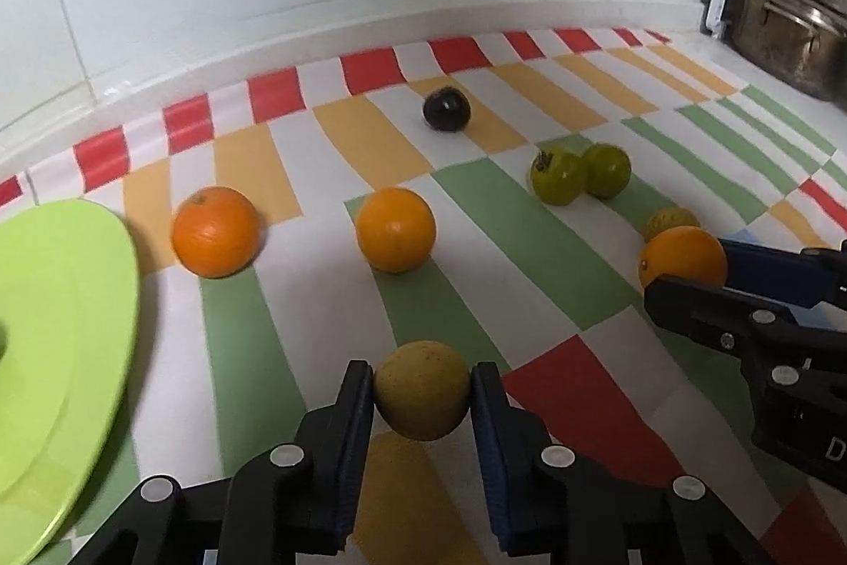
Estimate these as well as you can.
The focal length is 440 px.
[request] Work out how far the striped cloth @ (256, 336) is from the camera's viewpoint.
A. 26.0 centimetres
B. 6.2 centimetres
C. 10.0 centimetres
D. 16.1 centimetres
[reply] D.
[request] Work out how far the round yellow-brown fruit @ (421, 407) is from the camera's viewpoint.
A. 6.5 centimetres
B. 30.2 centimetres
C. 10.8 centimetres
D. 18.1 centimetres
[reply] C.
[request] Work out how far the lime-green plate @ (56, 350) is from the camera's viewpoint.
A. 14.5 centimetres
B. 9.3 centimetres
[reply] A.
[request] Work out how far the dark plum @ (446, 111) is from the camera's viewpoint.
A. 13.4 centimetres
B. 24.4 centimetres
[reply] B.
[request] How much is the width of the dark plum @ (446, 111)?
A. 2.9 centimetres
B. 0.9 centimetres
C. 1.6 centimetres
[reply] A.
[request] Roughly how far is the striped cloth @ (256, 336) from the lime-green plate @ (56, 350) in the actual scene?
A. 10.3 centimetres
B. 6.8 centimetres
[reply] A.
